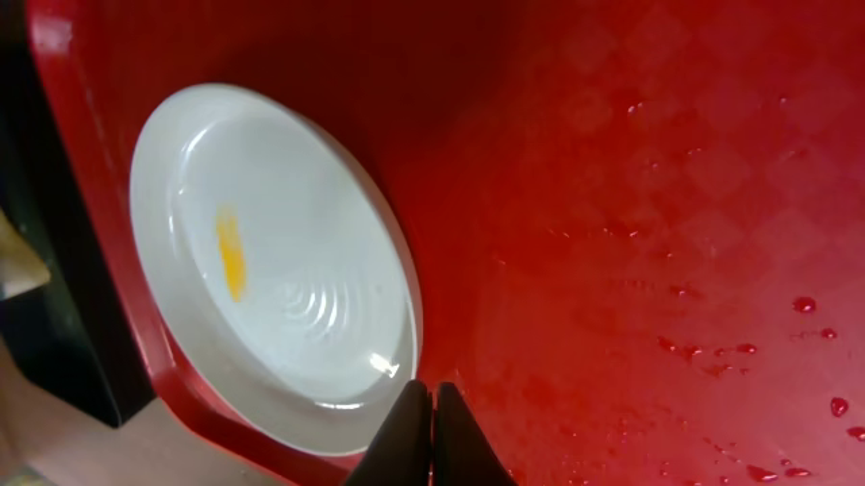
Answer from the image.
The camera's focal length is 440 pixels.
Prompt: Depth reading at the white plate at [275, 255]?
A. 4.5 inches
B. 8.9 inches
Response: B

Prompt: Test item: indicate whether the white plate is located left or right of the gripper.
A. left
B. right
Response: A

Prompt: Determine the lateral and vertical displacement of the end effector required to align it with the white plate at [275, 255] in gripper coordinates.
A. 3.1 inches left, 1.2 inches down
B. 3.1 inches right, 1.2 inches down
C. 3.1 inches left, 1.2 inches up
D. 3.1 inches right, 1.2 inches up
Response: A

